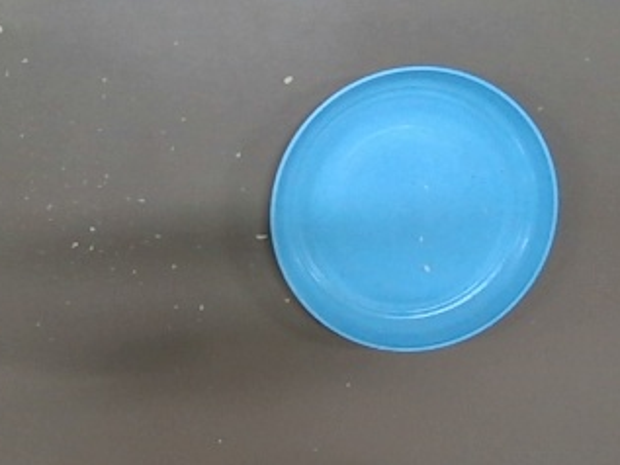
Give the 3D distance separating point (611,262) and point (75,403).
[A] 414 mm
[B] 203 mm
[A]

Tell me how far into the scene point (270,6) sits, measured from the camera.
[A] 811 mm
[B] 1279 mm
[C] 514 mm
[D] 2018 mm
[C]

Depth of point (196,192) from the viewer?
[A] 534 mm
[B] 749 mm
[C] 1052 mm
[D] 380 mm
[A]

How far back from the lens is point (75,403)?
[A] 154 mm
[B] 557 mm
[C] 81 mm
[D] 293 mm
[B]

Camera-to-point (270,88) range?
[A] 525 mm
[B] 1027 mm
[A]

